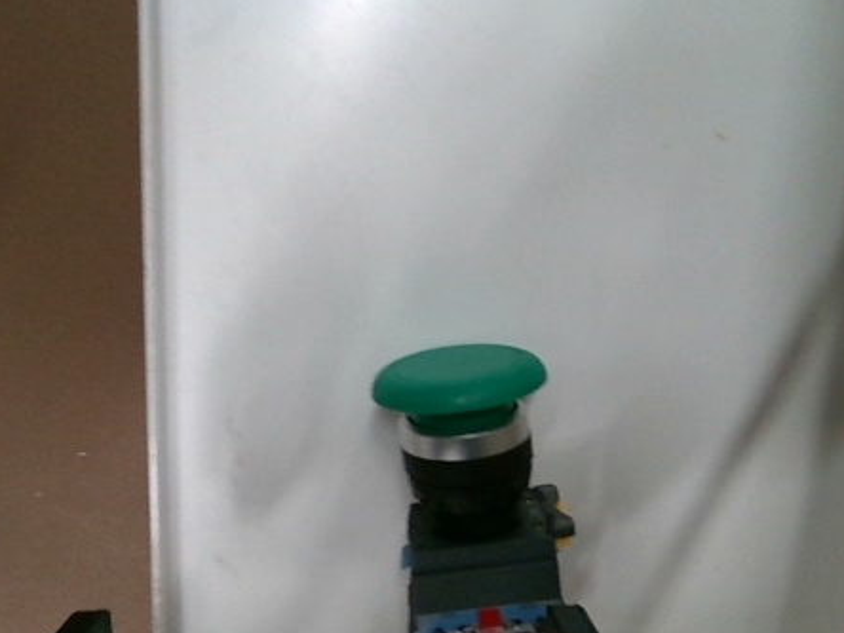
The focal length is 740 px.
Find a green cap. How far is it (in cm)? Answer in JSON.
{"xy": [460, 388], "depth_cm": 15.6}
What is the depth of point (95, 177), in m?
0.26
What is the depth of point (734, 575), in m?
0.19
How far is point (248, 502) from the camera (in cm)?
19.0
